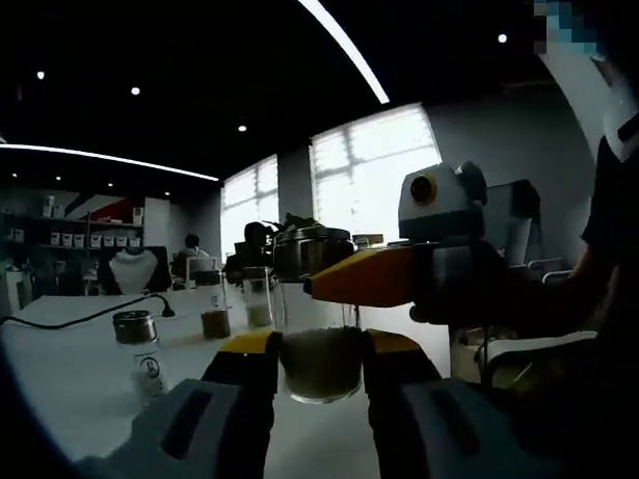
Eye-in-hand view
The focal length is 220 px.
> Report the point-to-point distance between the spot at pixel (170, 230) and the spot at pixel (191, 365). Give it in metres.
5.30 m
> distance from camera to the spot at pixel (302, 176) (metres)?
3.07 m
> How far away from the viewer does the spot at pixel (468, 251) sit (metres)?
0.10 m
